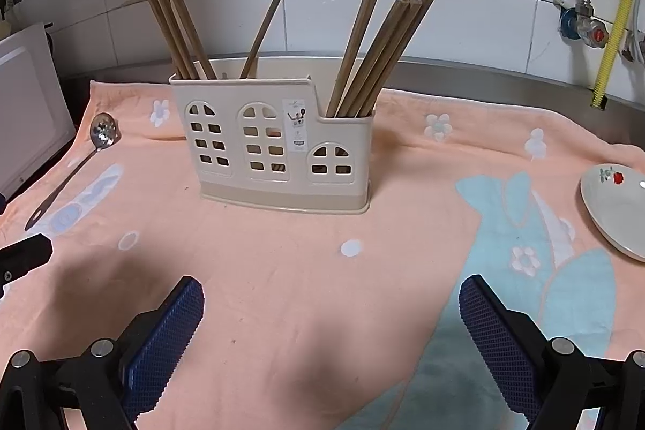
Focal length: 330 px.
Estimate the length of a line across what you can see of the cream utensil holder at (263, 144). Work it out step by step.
Actual span ≈ 15.6 cm
Edge pixels: (268, 208), (272, 56)
Apparent span = sqrt((272 - 268)^2 + (208 - 56)^2) = 152 px
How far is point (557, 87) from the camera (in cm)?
34.9
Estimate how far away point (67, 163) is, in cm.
43.8
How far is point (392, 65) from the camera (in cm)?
21.4
